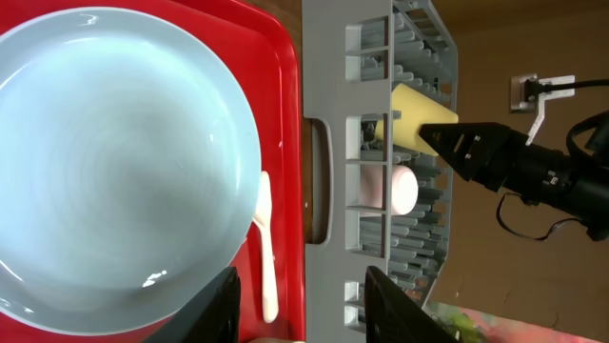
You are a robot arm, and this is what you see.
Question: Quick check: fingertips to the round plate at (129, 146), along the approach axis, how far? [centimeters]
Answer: 10.6 centimeters.

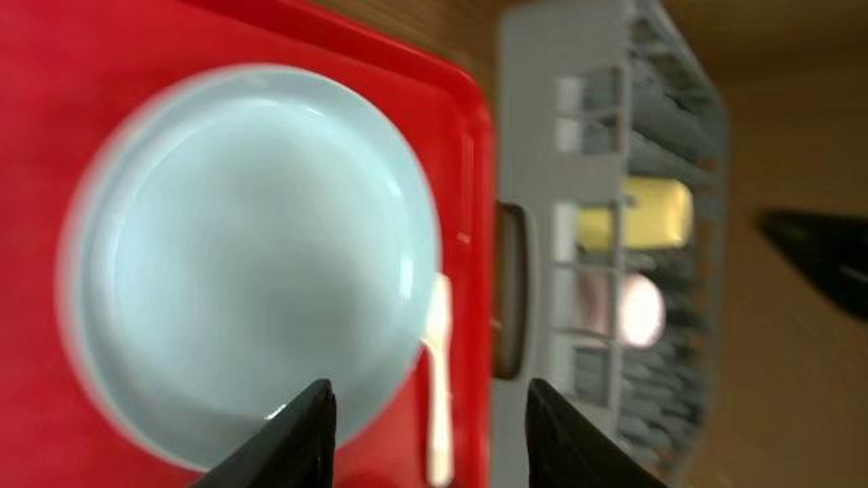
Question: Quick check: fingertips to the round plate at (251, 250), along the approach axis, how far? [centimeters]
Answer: 11.2 centimeters.

